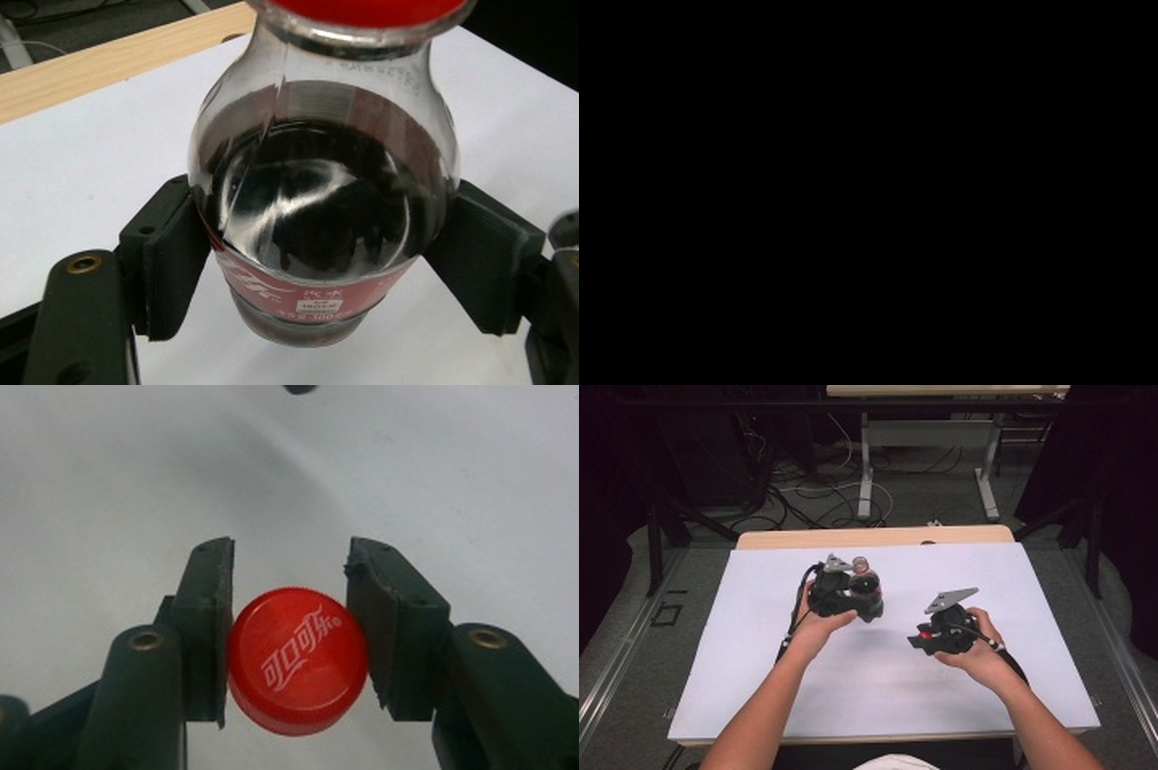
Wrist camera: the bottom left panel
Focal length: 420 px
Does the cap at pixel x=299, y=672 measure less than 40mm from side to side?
yes
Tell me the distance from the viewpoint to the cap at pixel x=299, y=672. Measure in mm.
76mm
